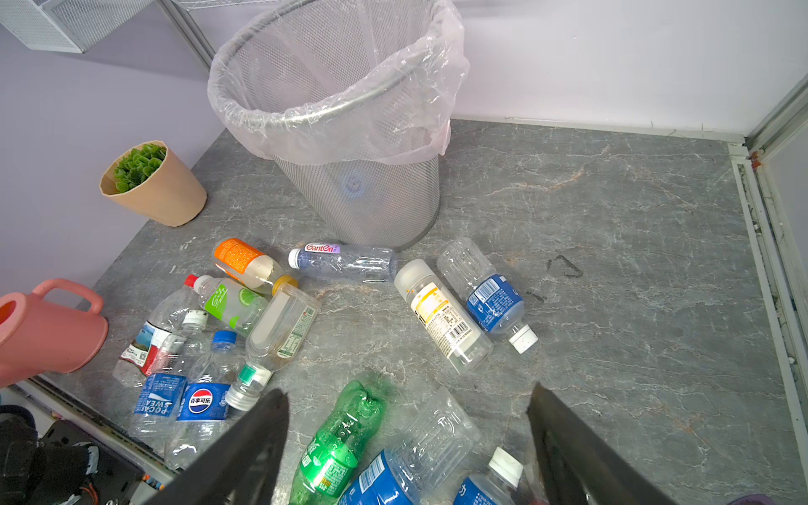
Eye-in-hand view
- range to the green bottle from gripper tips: 29.2 cm
